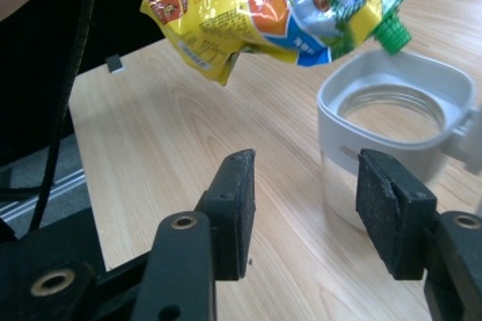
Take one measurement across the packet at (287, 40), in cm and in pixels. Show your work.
True span ≈ 17.8 cm
Opposite edges: (169, 40), (408, 40)
Span in the image = 408 - 169 = 239 px
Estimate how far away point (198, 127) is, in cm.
32.3
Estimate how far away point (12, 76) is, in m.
0.988
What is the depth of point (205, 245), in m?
0.062
